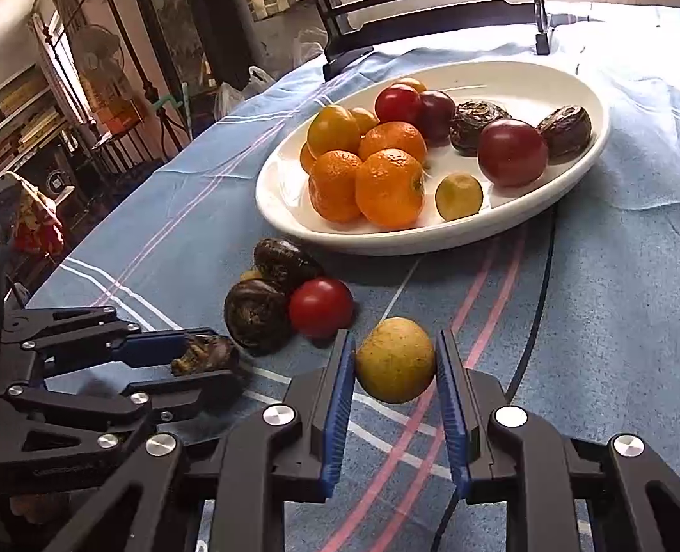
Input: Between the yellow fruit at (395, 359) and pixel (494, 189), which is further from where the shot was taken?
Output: Pixel (494, 189).
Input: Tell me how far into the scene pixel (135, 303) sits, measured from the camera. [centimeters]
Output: 30cm.
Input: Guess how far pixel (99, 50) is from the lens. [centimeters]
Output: 174cm.
